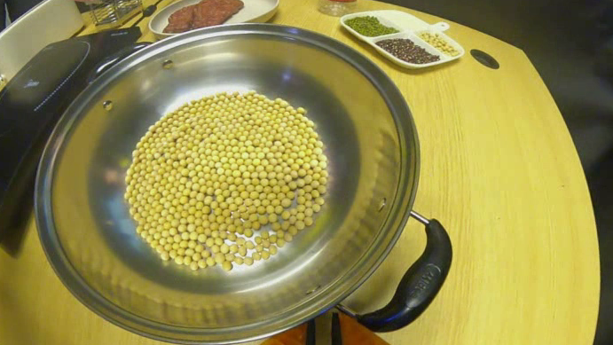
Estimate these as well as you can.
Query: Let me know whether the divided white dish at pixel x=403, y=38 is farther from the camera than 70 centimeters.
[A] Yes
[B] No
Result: [B]
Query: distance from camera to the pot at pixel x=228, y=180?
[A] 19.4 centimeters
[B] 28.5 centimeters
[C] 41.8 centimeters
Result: [A]
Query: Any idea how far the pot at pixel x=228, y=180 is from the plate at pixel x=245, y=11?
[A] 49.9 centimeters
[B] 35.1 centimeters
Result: [B]
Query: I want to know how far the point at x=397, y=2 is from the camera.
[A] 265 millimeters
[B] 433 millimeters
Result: [B]
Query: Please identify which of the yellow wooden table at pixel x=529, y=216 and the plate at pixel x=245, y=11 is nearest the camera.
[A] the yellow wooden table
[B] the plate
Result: [A]
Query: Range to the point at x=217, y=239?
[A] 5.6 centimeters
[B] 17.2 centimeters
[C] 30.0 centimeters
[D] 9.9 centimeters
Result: [B]
